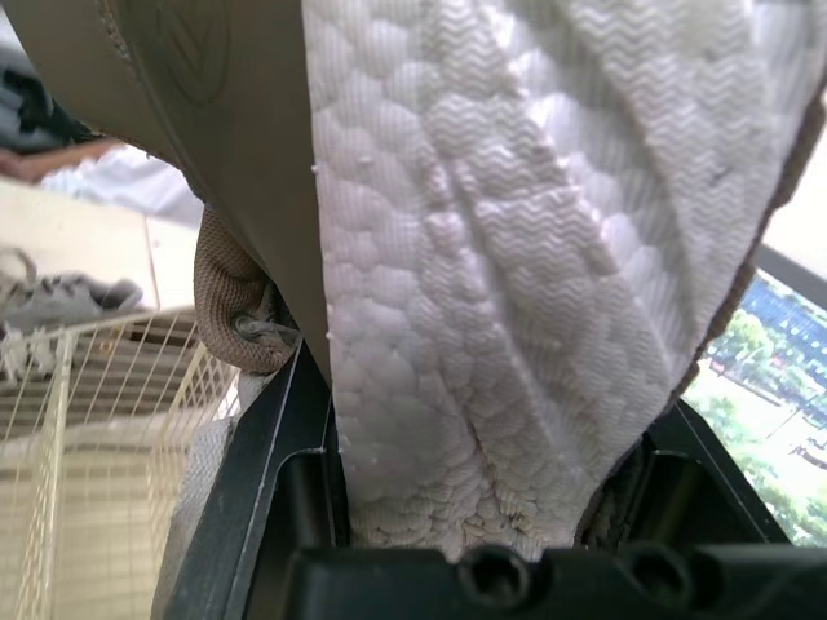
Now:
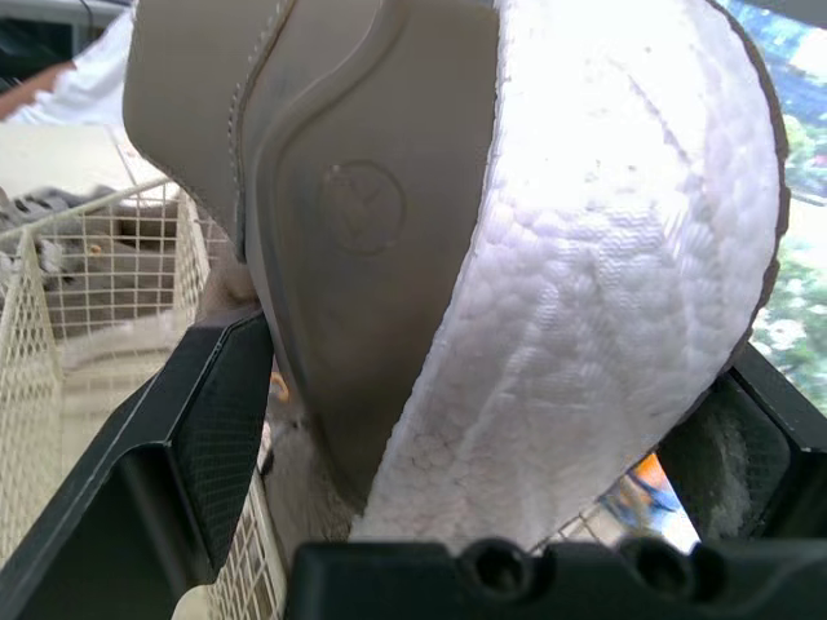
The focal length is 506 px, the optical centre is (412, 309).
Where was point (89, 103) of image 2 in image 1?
[130, 181]
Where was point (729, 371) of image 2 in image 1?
on the gripper
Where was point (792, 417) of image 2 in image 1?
on the gripper
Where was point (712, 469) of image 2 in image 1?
on the gripper
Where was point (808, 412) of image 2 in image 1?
on the gripper
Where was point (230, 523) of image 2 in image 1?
on the gripper
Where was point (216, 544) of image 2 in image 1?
on the gripper
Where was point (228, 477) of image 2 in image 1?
on the gripper
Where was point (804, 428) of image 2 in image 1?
on the gripper
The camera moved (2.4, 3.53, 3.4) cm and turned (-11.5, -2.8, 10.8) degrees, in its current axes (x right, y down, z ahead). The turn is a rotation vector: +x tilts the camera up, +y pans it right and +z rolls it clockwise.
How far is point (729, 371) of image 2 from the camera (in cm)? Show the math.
Same point in image 1: it moves with the camera, so can't triangulate
Estimated depth ≈ 7.1 cm
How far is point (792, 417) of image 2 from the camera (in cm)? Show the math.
Same point in image 1: it moves with the camera, so can't triangulate
Estimated depth ≈ 6.3 cm
